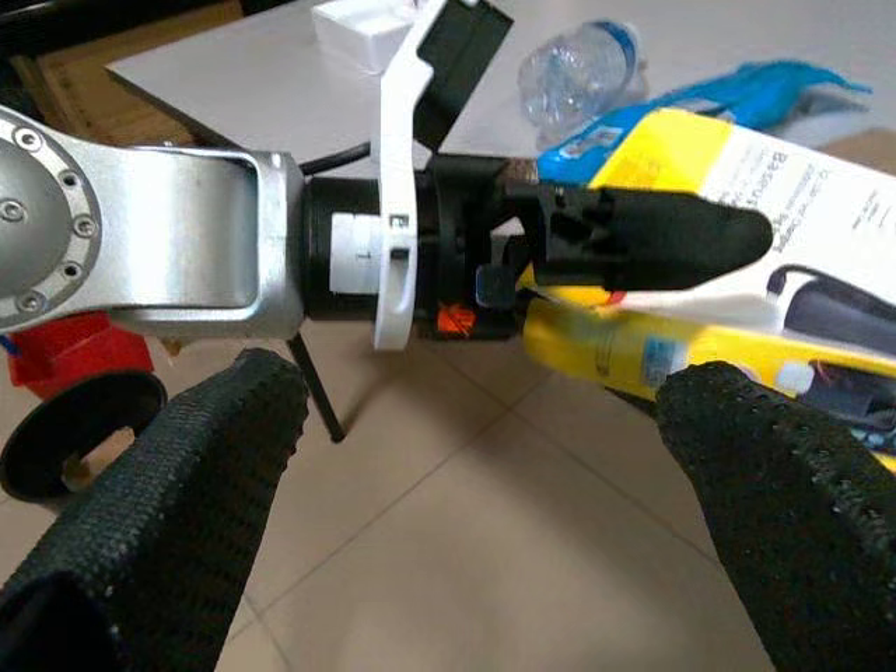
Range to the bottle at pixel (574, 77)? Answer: 12.2 inches
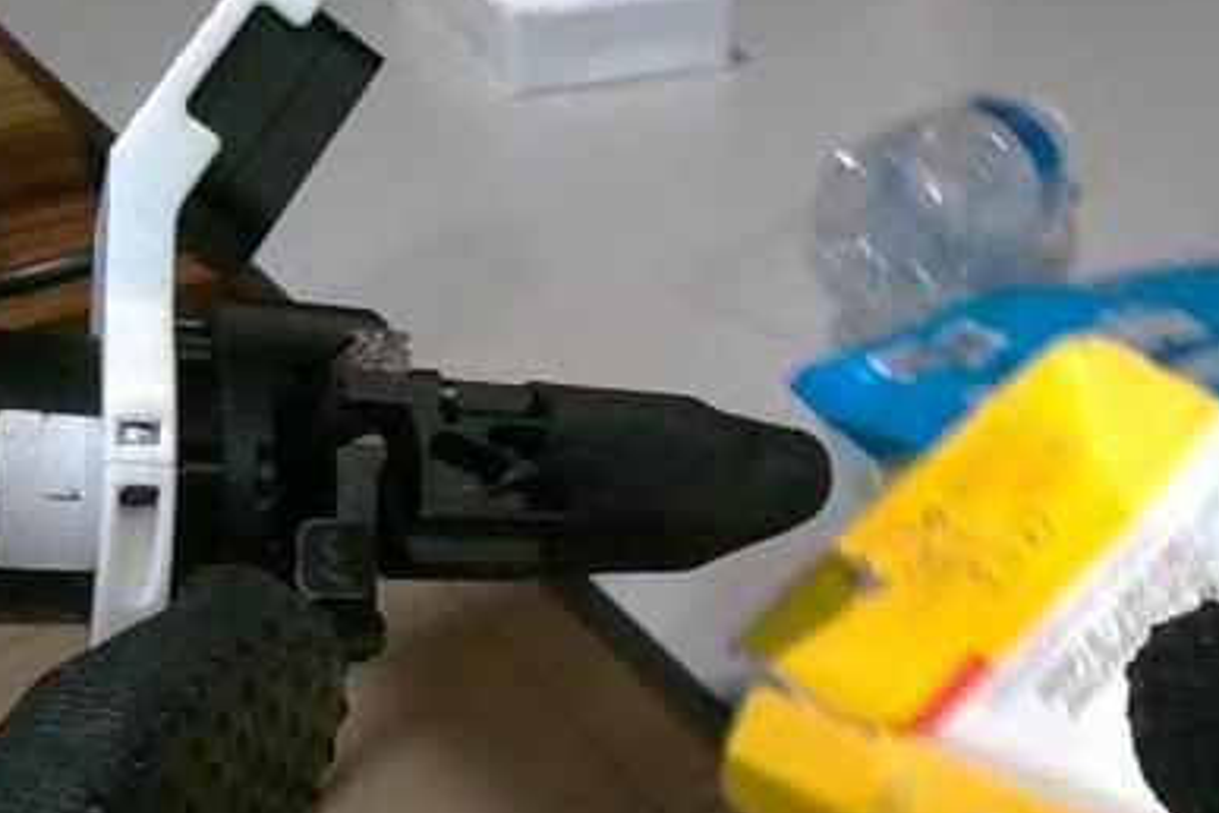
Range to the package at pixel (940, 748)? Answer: 8.3 inches
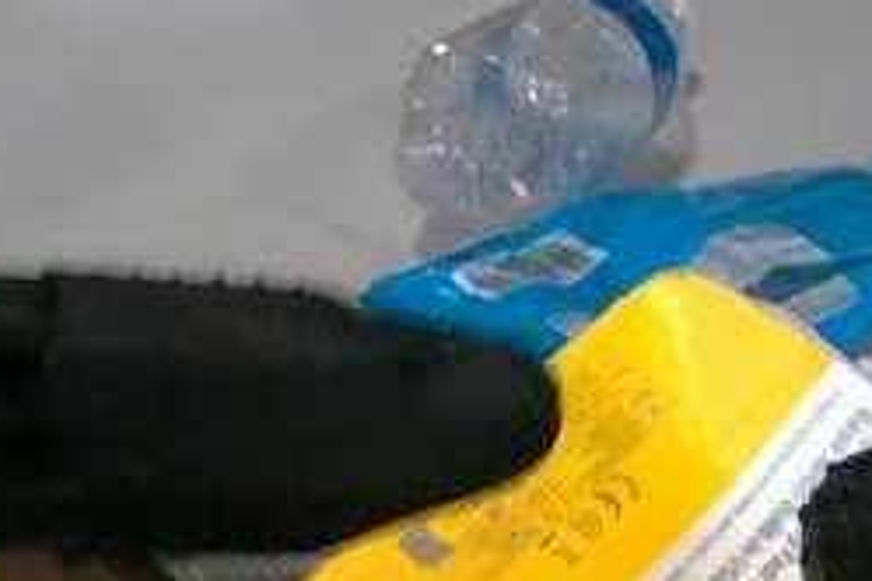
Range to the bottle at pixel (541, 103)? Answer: 13.3 inches
